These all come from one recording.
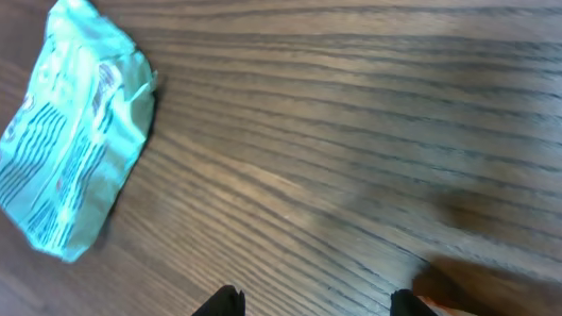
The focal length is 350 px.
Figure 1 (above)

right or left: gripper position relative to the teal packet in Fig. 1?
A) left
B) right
B
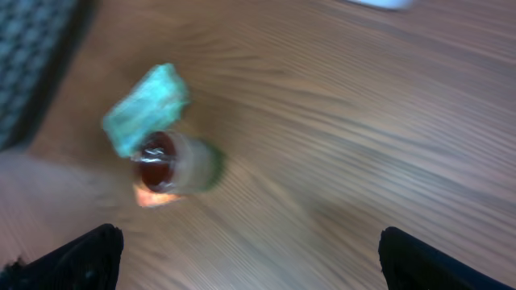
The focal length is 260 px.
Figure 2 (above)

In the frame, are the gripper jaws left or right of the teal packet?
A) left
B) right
B
